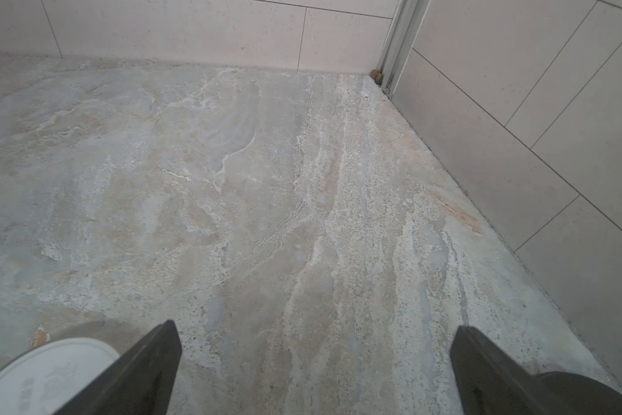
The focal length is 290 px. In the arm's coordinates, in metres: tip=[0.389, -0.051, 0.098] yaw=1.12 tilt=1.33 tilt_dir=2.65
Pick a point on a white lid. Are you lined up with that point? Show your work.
White lid: pixel (42, 372)
Where the gripper would land if lowered straight down: (288, 409)
Gap right in the picture: about -0.122 m
Gap up in the picture: about 0.007 m
Picture right, in the arm's axes = (cos(yaw), sin(yaw)) = (cos(1.12), sin(1.12)) = (0.436, 0.900)
Picture up, in the arm's axes = (-sin(yaw), cos(yaw)) = (-0.900, 0.436)
Move = gap right * picture right + gap up * picture up = -0.122 * (0.436, 0.900) + 0.007 * (-0.900, 0.436) = (-0.059, -0.107) m
Goal = tip + move = (0.389, -0.051) + (-0.059, -0.107) = (0.330, -0.158) m
Length of the move = sqrt((-0.059)^2 + (-0.107)^2) = 0.122 m
Lined up (within 0.02 m)? 0.122 >= 0.02, so no
